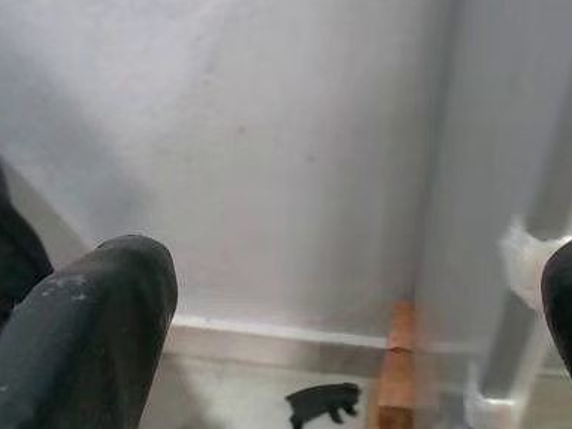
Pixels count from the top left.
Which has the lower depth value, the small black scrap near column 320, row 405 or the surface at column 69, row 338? The surface at column 69, row 338.
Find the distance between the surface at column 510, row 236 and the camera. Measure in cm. Approximately 31.3 cm.
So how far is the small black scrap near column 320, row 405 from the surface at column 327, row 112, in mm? Approximately 481 mm.
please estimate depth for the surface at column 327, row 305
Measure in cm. Approximately 93.9 cm.
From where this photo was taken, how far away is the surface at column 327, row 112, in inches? Approximately 29.8 in.
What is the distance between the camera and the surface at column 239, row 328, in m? Approximately 0.989 m.
